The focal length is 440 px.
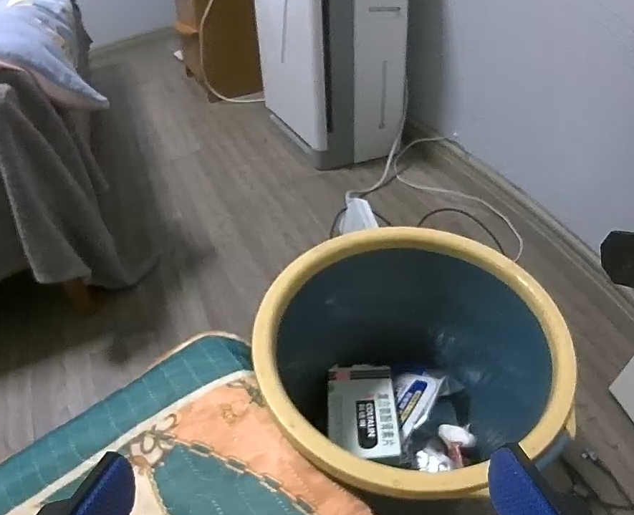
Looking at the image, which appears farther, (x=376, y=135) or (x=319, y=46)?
(x=376, y=135)

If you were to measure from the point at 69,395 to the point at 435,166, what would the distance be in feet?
3.04

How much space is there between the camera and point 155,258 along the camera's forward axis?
816mm

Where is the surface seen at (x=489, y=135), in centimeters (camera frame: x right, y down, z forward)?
(36.3, -27.2, 87.1)

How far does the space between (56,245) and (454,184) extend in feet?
2.71

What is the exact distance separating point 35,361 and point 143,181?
569 millimetres

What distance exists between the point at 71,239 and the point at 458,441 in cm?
61.5

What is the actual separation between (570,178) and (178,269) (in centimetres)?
74.1

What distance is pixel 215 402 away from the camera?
312 millimetres

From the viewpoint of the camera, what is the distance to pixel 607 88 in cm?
56.1

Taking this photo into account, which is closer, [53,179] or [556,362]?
[556,362]

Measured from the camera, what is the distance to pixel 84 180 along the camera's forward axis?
26.03 inches

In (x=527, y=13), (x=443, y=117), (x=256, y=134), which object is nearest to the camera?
(x=527, y=13)

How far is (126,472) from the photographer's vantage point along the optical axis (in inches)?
3.86

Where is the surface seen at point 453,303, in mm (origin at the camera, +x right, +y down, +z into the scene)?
(142, 45, 444)

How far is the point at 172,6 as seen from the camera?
8.455ft

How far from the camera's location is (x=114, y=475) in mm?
92

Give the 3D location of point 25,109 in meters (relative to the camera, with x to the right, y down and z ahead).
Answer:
(-0.410, -0.231, 0.508)

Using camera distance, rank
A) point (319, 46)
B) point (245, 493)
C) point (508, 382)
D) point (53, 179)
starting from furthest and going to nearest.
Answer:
point (319, 46) > point (53, 179) > point (508, 382) > point (245, 493)

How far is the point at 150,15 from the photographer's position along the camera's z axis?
254.7cm

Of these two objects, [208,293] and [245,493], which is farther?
[208,293]

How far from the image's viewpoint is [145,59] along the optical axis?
2178mm

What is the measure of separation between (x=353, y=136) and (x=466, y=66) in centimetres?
31.4
